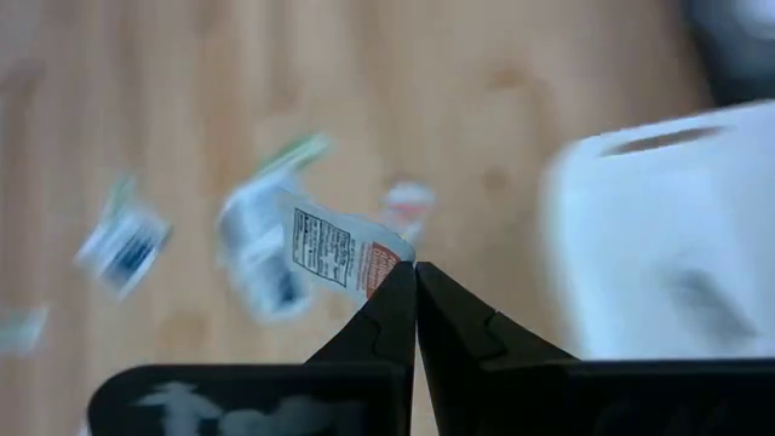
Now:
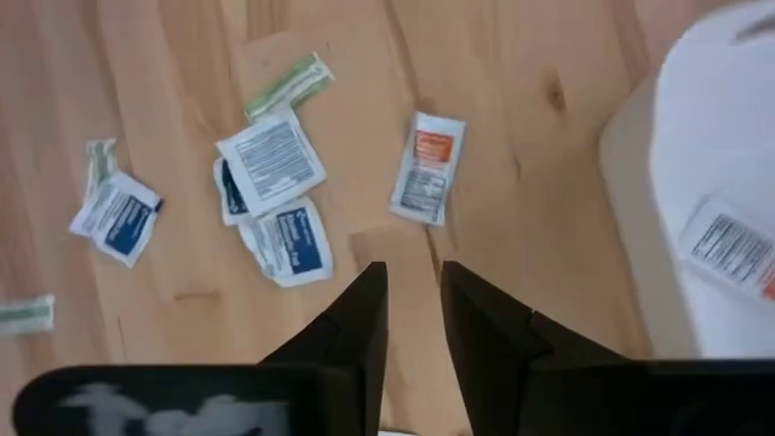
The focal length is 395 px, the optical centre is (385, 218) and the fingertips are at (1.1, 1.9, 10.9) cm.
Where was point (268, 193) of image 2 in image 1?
[263, 236]
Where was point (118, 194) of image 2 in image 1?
[126, 228]
